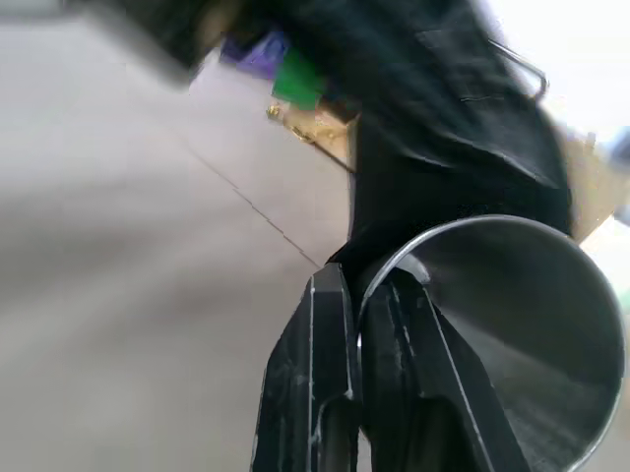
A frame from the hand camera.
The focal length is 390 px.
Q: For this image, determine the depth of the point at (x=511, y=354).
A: The depth is 10.0 centimeters.
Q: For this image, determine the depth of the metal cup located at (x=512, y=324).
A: The depth is 10.1 centimeters.
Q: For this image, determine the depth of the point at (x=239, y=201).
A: The depth is 28.1 centimeters.
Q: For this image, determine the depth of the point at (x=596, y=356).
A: The depth is 8.2 centimeters.
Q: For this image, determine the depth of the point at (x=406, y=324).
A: The depth is 6.7 centimeters.
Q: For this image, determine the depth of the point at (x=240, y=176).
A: The depth is 30.6 centimeters.
